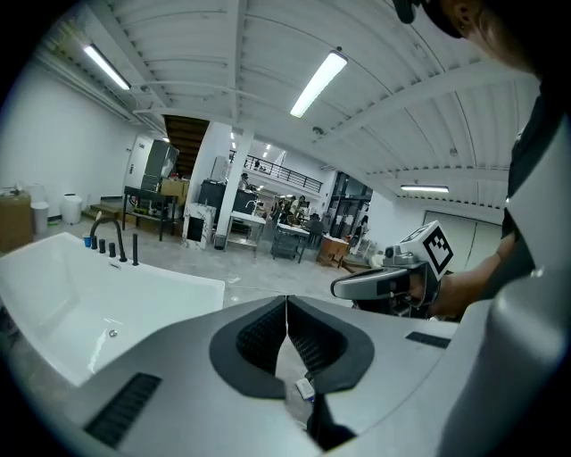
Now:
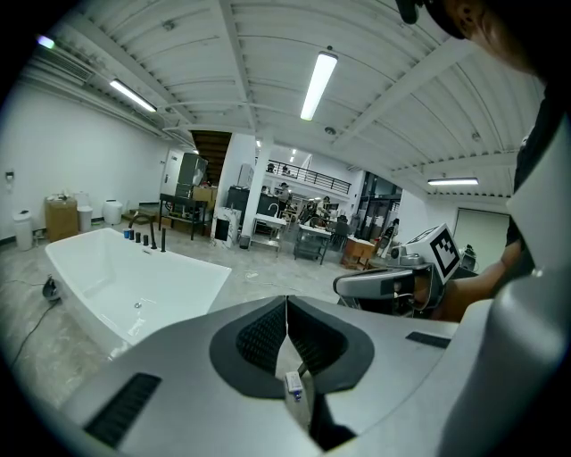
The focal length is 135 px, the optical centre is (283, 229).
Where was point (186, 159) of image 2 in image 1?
[155, 147]
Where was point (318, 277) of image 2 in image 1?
[300, 276]
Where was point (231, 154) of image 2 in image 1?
[206, 145]
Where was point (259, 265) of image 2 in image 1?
[238, 267]
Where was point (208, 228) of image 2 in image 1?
[178, 226]
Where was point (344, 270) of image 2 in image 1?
[322, 268]
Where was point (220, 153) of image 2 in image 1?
[194, 143]
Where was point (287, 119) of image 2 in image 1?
[274, 113]
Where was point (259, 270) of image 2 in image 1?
[239, 273]
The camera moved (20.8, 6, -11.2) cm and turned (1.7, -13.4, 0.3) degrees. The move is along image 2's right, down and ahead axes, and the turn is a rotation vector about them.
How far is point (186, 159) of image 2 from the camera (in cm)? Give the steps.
Match in image 1: (155, 147)
Lens distortion: too large to triangulate
Depth ≈ 287.3 cm
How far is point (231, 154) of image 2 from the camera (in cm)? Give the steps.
Match in image 1: (206, 145)
Lens distortion: too large to triangulate
Depth ≈ 303.4 cm
